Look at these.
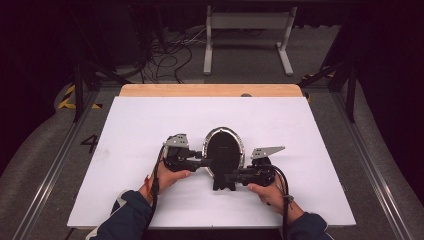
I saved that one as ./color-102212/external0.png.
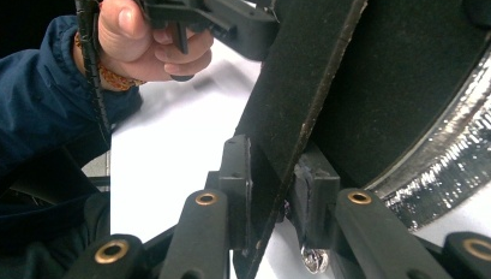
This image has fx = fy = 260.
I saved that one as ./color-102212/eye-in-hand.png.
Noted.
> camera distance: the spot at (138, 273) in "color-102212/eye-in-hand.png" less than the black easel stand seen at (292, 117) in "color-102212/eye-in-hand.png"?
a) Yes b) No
a
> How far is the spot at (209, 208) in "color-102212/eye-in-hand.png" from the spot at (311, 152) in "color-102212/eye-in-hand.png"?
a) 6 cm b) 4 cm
b
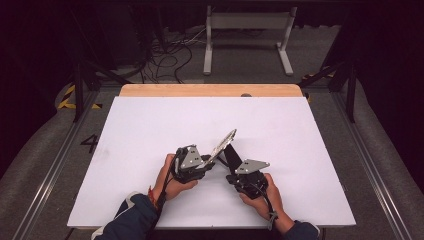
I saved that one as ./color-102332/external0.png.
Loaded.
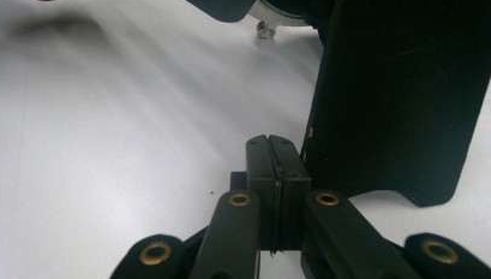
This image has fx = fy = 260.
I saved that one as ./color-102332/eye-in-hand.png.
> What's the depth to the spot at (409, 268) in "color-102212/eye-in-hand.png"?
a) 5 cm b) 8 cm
a
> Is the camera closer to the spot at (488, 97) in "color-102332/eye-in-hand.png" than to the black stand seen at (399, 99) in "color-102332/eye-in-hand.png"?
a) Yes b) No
b
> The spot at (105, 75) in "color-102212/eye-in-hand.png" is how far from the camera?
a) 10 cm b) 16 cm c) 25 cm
c
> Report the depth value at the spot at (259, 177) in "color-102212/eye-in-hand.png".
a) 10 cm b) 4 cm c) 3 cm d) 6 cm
a
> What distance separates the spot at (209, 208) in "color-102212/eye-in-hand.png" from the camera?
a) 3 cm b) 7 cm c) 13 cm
b
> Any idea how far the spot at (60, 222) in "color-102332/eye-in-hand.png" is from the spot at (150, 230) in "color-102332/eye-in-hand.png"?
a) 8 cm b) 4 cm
b
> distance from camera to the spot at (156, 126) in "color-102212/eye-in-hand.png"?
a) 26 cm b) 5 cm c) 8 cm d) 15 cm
a
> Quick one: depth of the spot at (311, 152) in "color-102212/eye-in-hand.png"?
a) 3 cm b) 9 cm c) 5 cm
b
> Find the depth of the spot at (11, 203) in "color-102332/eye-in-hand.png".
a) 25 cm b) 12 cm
b
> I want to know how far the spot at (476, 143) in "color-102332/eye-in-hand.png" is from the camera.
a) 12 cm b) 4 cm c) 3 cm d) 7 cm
a
